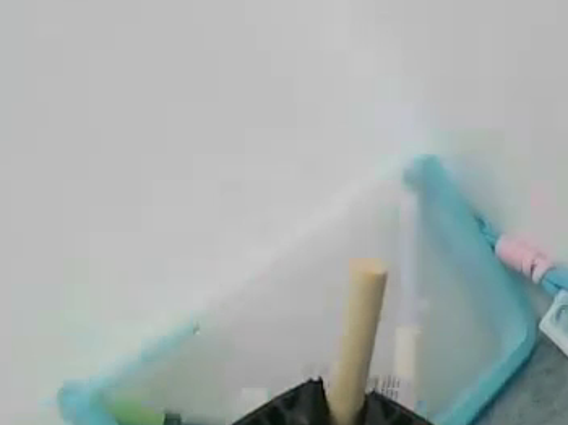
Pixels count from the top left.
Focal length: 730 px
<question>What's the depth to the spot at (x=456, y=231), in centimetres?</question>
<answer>About 36.4 cm.</answer>
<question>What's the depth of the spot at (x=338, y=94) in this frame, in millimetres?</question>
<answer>The depth is 379 mm.</answer>
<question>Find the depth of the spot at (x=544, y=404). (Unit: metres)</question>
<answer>Depth: 0.288 m.</answer>
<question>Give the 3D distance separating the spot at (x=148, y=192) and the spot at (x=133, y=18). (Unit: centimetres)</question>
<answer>Looks like 8.1 cm.</answer>
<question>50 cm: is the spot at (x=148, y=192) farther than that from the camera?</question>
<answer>No</answer>
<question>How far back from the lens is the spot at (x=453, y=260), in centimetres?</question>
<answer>Maybe 36.0 cm.</answer>
